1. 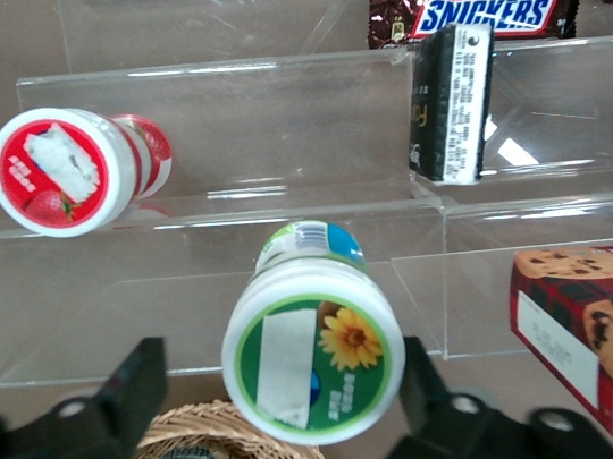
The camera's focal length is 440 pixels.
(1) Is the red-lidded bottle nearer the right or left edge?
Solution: left
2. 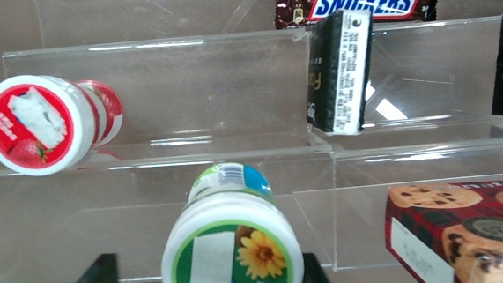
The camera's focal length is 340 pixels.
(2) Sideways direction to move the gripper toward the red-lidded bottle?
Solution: left
